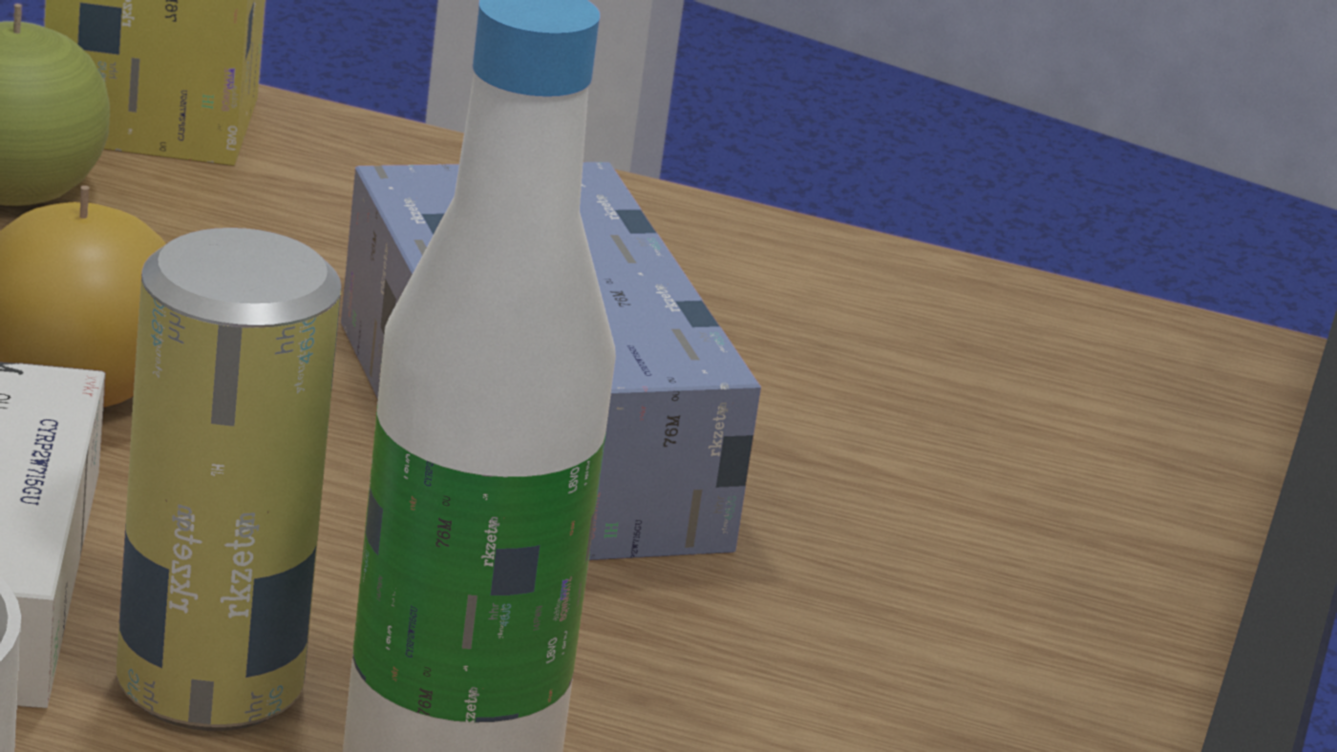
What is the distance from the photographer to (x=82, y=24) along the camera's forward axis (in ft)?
4.287

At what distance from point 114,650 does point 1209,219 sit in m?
2.759

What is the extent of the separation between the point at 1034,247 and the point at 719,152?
34.5cm

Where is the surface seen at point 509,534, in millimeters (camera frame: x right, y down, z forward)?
(-41, 41, 925)

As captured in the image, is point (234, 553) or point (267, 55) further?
point (267, 55)

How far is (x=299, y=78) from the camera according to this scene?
146.25 inches

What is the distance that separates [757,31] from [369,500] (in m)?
3.075

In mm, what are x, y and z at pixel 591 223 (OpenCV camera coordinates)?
(-25, -50, 1185)

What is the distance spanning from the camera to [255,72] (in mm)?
1365

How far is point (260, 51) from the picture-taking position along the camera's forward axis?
1373mm

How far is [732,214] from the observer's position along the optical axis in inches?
53.13

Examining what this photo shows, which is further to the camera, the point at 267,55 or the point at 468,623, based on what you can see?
the point at 267,55

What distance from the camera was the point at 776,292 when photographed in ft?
4.249

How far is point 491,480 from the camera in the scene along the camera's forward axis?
3.007ft

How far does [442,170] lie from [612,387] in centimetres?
15.4

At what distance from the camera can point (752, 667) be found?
3.504 feet

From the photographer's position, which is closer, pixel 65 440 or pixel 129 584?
pixel 129 584
